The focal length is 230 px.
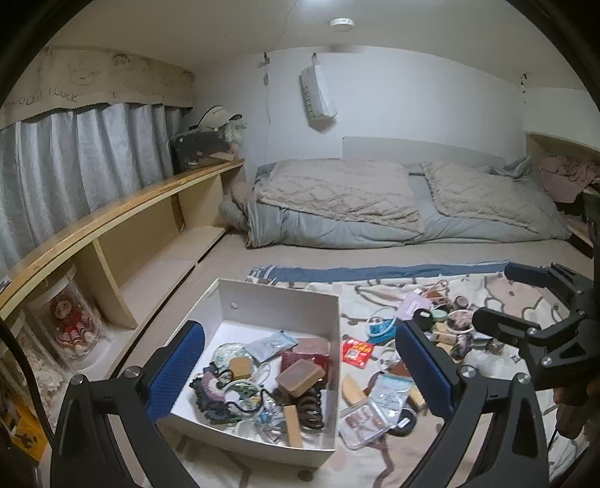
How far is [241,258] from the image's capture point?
2.717 feet

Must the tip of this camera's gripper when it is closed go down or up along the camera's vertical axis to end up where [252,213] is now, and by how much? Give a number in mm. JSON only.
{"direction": "up", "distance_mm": 207}

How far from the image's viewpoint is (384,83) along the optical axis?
3.033 feet

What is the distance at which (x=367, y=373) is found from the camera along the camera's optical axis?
0.394 metres

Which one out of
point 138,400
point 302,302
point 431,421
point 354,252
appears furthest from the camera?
point 354,252

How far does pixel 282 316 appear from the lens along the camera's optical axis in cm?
49.2

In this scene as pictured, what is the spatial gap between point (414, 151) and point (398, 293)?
0.949 metres

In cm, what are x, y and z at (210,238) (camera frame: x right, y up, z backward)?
(-37.1, 8.1, -92.6)

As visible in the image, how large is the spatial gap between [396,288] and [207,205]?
0.881 meters

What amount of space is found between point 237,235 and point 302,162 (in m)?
0.485

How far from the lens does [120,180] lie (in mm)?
651

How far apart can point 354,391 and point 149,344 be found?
479 mm

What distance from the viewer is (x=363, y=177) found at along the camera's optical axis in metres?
0.987

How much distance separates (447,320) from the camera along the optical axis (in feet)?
1.397

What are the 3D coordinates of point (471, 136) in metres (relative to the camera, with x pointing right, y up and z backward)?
(1.066, 0.748, -0.972)

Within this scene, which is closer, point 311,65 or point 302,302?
point 302,302

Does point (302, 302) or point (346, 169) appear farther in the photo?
point (346, 169)

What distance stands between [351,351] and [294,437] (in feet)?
0.737

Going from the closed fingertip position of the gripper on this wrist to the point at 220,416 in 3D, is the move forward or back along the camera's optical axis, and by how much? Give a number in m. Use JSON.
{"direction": "forward", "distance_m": 0.142}

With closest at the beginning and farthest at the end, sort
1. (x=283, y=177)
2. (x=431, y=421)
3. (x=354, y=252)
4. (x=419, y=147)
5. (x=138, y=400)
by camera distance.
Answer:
(x=138, y=400) → (x=431, y=421) → (x=354, y=252) → (x=283, y=177) → (x=419, y=147)

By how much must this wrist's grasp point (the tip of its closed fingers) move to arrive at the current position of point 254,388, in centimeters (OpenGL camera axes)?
(-7.6, -19.1, -21.9)

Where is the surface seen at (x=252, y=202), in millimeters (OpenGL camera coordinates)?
(-179, 216, -875)

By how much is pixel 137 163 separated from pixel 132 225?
297mm

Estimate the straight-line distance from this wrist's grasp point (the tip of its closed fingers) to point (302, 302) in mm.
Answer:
343

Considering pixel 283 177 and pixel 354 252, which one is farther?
pixel 283 177

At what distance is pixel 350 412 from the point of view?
31.0 cm

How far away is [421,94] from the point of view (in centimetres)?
91.6
